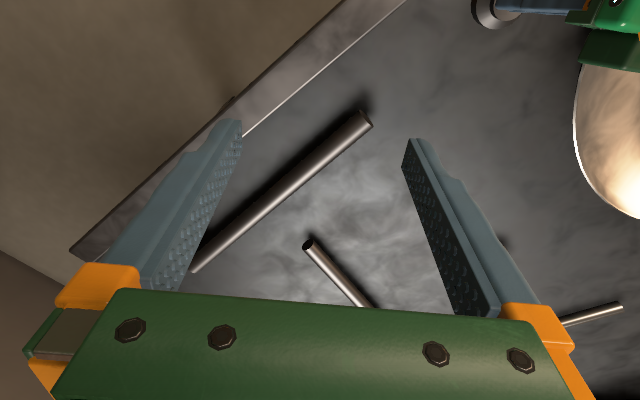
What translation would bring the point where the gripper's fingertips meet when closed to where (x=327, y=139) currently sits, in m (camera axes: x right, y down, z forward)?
(0.007, -0.050, 0.259)

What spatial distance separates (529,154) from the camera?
44.9 cm

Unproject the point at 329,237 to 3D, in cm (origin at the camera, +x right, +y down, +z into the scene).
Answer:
(1.5, 6.1, 54.2)

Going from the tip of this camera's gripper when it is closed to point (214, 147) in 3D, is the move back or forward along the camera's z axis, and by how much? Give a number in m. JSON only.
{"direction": "back", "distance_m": 0.034}

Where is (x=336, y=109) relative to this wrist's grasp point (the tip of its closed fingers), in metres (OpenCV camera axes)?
(0.019, -0.086, 0.253)

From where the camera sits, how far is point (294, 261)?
0.575 metres

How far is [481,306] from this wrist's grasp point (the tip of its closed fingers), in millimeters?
105

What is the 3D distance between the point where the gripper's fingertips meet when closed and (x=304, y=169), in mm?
275

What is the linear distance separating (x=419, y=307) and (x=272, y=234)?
0.323m

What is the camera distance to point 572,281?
589 mm

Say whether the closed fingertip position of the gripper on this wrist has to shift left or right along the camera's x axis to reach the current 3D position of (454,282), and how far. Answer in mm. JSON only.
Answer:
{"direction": "right", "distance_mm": 39}

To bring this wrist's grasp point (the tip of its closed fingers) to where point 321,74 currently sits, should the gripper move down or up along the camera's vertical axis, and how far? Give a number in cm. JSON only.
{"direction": "up", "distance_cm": 12.1}

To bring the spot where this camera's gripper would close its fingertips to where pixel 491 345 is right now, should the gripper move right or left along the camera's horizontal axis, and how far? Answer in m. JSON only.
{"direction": "right", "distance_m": 0.029}

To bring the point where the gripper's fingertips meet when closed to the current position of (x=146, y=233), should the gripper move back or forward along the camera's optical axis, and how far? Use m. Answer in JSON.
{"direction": "back", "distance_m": 0.078}

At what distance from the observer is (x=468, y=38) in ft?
1.213

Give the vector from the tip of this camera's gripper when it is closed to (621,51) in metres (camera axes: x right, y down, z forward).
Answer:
(0.189, -0.067, 0.045)

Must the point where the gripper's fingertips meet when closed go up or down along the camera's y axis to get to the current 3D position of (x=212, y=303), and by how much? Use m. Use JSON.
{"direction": "down", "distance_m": 0.047}

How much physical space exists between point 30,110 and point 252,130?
130.4 centimetres

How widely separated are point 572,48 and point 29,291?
2269 millimetres

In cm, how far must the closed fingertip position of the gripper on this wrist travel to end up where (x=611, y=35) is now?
21.0
